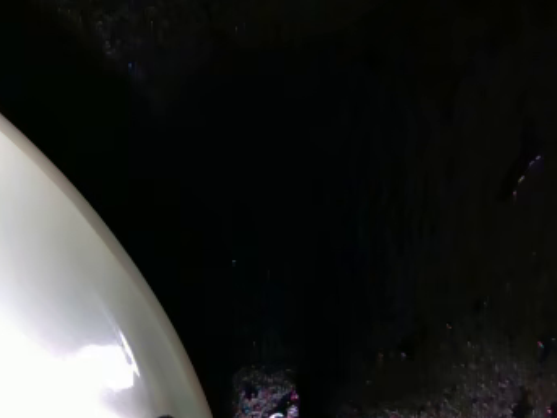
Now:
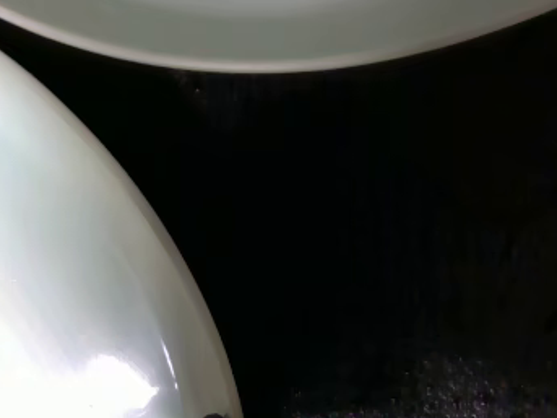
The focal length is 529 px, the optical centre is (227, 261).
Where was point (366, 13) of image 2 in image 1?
out of view
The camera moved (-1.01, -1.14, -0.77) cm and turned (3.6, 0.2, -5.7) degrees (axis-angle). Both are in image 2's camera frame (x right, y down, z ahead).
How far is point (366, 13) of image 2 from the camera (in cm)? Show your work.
In image 1: out of view, so can't triangulate
Estimated depth ≈ 7.4 cm
